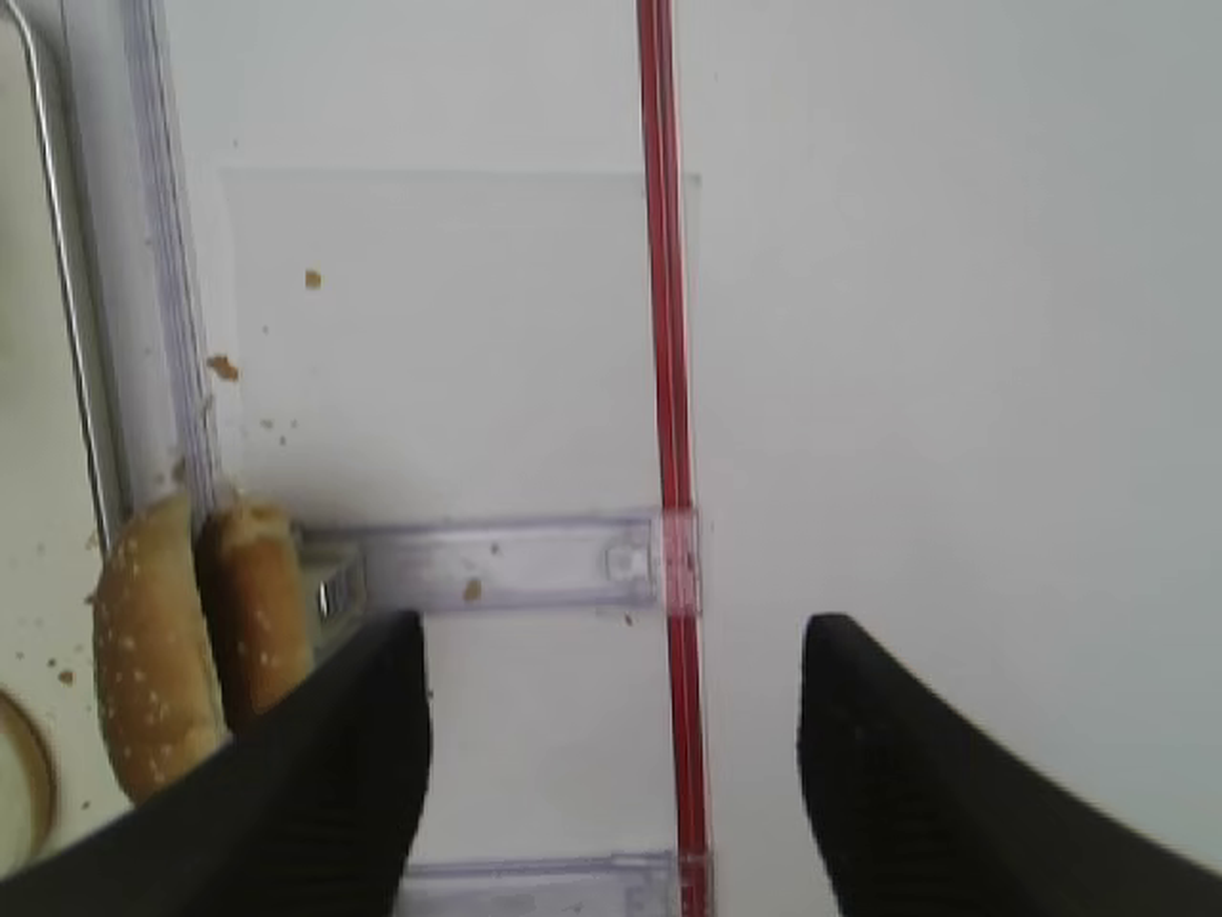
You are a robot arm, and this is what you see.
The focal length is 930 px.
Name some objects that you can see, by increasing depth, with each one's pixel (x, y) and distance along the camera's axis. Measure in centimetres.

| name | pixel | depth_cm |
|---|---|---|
| brown bread bun | [157, 686] | 22.8 |
| brown bread bun | [252, 593] | 24.5 |
| clear plastic strip | [144, 39] | 30.0 |
| brown crumb | [218, 363] | 31.6 |
| beige tray | [60, 503] | 32.3 |
| clear plastic strip | [621, 560] | 32.3 |
| beige round plate | [27, 795] | 32.7 |

